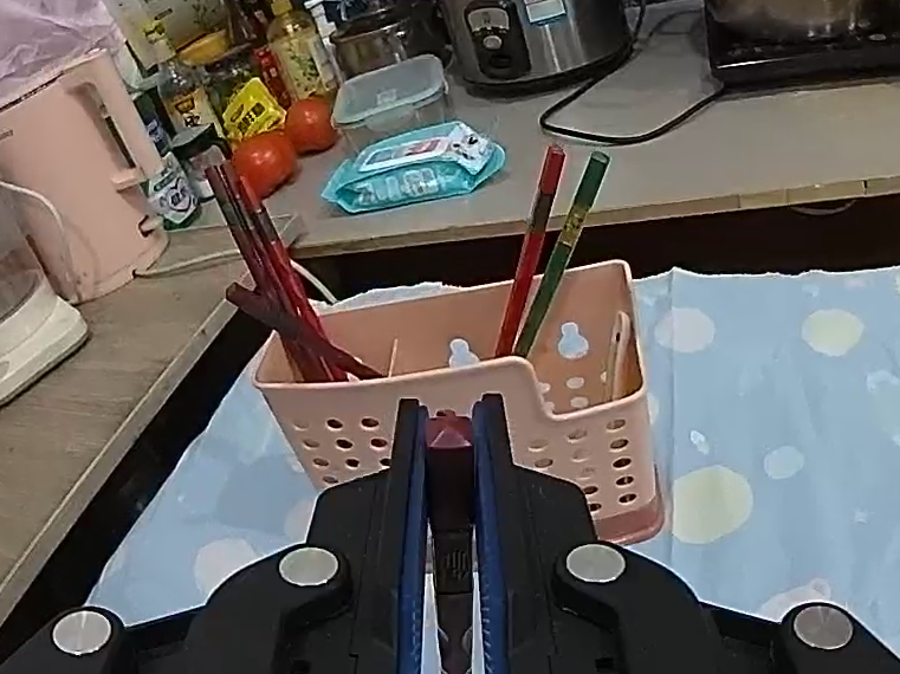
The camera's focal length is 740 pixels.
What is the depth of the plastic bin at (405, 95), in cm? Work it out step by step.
Actual size ≈ 14.5 cm
Edge pixels: (334, 123), (445, 81)
Size in pixels = √((445 − 334)² + (123 − 81)²) = 119 px
Depth = focal length × actual size ÷ size in pixels = 740 × 14.5 ÷ 119 = 90.2 cm
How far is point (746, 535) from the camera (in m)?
0.35
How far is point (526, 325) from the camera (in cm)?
35.8
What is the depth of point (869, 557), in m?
0.30
